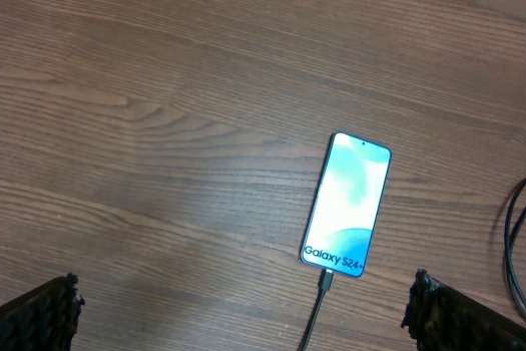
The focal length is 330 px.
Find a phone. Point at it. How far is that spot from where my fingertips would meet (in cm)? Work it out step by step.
Where the fingertips would meet: pixel (230, 296), depth ≈ 9.5 cm
Phone: pixel (336, 246), depth ≈ 36.7 cm
Forward = object depth - fingertip depth = 36.7 - 9.5 = 27.2 cm
Right of the fingertips ≈ 11.7 cm
Down from the fingertips ≈ 4.0 cm
Straight-line distance = √(forward² + right² + down²) = √(27.2² + 11.7² + 4.0²) = 29.9 cm
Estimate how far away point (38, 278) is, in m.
0.34
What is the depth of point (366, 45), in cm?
41.3
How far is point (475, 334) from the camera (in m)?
0.07
